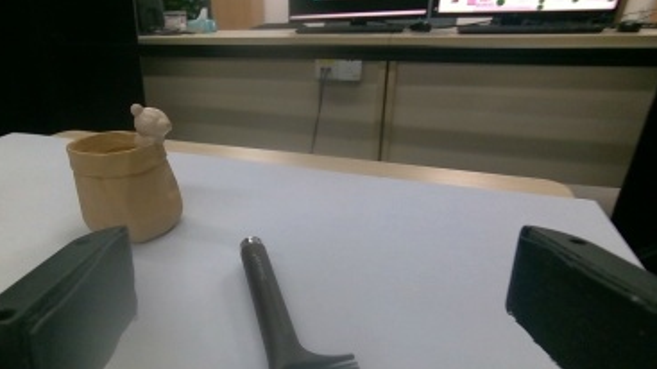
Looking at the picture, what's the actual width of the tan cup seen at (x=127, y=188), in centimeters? 7.5
